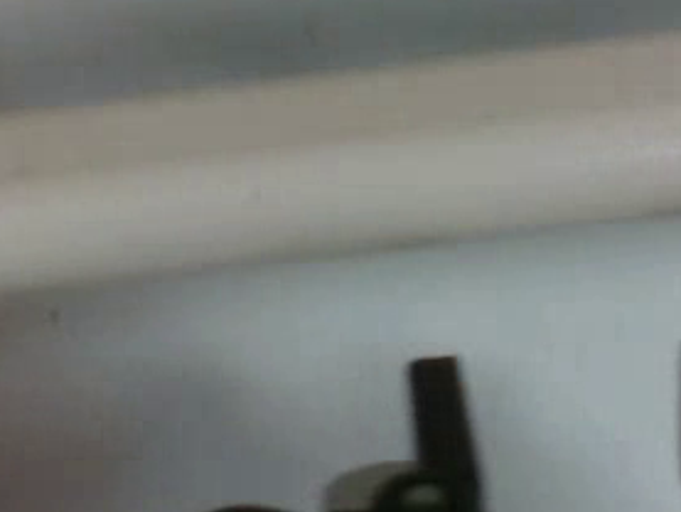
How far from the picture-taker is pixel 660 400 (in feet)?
0.82

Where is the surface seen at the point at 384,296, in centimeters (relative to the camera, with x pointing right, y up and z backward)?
(0.8, -0.7, -25.6)

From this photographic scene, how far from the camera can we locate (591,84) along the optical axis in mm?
152

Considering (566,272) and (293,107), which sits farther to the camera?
(566,272)

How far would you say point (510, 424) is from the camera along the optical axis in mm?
250

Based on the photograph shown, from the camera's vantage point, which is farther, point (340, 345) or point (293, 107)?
point (340, 345)

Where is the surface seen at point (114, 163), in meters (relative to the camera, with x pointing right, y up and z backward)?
(-0.023, 0.009, -0.152)

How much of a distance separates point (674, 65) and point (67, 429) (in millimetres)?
139

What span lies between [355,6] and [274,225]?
12.3 centimetres

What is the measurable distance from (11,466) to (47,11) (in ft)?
0.27

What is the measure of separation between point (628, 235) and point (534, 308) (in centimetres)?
2.1

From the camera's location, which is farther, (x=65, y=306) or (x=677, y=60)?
(x=65, y=306)

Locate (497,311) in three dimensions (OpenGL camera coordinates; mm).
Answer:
(27, -9, -254)

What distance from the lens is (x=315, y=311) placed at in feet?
0.84

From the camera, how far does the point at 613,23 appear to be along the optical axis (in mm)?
264

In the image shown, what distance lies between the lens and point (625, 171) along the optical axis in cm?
15.0

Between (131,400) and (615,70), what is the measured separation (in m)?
0.13

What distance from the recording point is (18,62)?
0.27 meters

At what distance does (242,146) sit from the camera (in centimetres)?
15.1

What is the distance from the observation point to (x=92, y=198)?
0.495 ft
